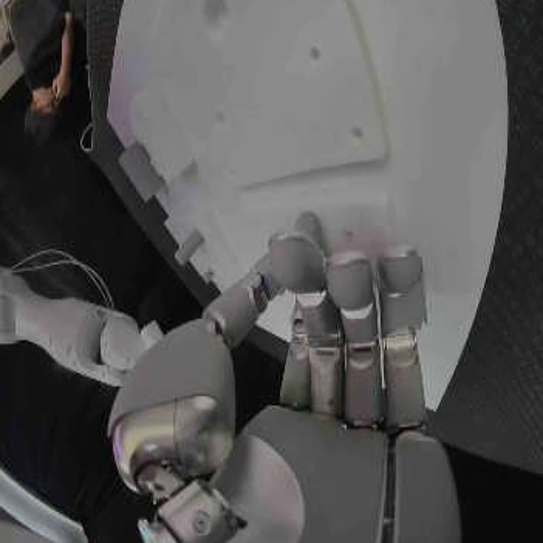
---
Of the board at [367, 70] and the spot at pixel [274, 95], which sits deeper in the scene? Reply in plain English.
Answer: That's the spot at pixel [274, 95].
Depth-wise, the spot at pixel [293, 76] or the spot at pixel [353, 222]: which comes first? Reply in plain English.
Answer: It's the spot at pixel [293, 76].
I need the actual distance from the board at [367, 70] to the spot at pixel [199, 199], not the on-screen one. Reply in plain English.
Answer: Approximately 18.7 centimeters.
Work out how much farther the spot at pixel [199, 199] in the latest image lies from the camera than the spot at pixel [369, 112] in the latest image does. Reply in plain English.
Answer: About 14.3 centimeters further away.
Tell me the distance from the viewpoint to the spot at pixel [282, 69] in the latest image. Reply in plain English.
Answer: Around 7.7 centimeters.
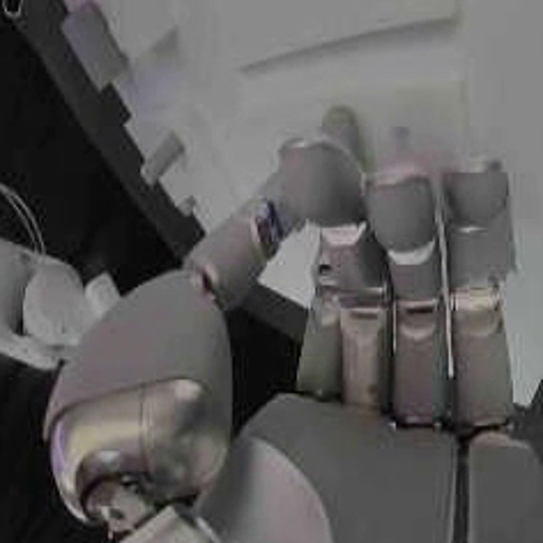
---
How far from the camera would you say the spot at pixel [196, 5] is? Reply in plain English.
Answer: Maybe 13.6 centimeters.
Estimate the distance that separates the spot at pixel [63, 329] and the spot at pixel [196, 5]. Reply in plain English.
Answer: It comes to 31.4 centimeters.
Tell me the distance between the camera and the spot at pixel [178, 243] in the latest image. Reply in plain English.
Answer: Roughly 58.4 centimeters from the viewpoint.
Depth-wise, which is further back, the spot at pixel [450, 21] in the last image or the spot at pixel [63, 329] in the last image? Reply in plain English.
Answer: The spot at pixel [63, 329] in the last image, I'd say.
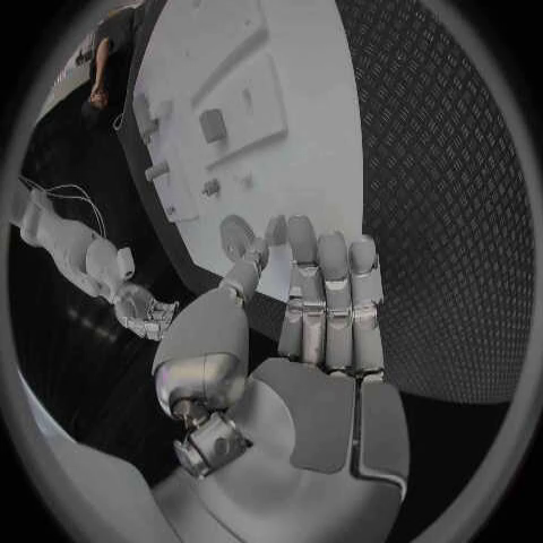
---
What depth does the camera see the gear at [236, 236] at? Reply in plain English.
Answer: It's roughly 17.9 centimeters from the lens.
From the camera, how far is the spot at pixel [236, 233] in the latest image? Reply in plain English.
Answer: The depth is 17.7 centimeters.
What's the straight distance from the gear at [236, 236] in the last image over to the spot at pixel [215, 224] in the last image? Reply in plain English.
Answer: 6.0 centimeters or so.
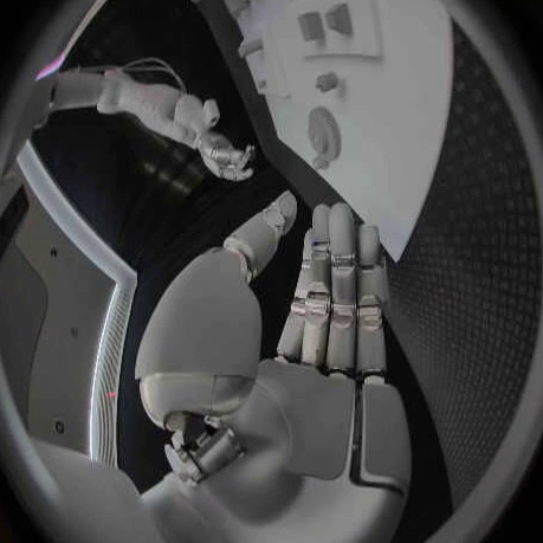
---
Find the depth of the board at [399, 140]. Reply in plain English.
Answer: 8.8 centimeters, roughly.
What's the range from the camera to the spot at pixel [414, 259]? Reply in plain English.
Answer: I'd say 13.5 centimeters.
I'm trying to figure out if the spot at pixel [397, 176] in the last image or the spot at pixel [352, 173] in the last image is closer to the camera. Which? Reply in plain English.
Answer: The spot at pixel [397, 176] in the last image.
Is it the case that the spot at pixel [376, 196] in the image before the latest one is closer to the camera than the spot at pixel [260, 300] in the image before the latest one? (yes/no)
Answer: Yes.
